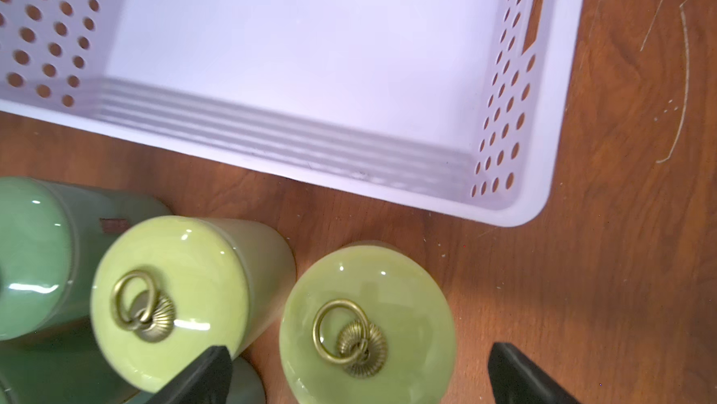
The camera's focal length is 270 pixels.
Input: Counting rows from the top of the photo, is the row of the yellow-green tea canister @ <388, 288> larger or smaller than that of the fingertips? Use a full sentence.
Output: The row number is smaller for the yellow-green tea canister @ <388, 288>.
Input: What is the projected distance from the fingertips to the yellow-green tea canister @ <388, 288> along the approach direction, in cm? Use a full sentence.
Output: In the gripper's forward direction, the gap from the tips to the yellow-green tea canister @ <388, 288> measures 2.7 cm.
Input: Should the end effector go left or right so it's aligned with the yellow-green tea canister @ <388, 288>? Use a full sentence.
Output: To grasp the yellow-green tea canister @ <388, 288>, the jaws have to slide right.
